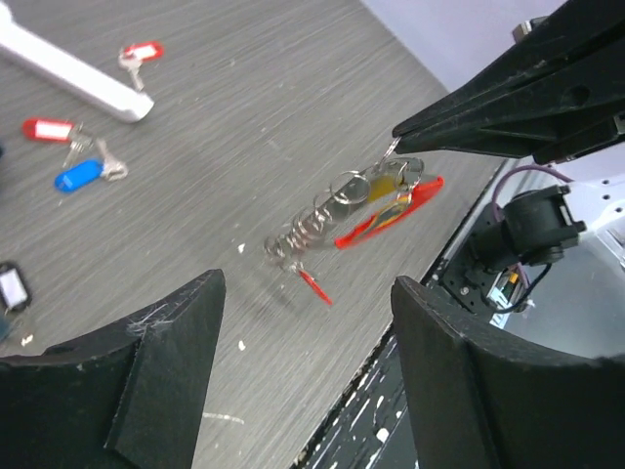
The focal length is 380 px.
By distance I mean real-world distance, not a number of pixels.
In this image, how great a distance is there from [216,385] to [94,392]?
33.2 centimetres

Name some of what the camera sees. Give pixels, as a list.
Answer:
- long red tag [391, 215]

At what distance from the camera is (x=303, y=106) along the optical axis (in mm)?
545

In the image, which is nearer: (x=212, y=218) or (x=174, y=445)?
(x=174, y=445)

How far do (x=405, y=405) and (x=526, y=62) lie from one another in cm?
38.3

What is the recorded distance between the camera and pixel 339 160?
21.00 inches

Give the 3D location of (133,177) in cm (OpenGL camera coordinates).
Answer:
(-19.4, 6.4, -41.1)

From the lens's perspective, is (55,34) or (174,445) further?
(55,34)

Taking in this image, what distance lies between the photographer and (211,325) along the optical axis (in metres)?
0.136

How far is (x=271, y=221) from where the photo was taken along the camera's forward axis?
458 mm

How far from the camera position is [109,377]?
0.067 m

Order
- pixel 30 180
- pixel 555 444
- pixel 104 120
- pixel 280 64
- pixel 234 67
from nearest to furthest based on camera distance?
pixel 555 444, pixel 30 180, pixel 104 120, pixel 234 67, pixel 280 64

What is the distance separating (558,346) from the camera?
0.563m

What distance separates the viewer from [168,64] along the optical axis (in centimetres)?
48.2

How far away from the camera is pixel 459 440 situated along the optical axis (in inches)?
3.34

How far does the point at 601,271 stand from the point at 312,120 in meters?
0.579

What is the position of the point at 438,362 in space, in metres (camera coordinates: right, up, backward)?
(0.033, -0.032, -0.098)

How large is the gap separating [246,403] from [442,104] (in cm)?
32.2
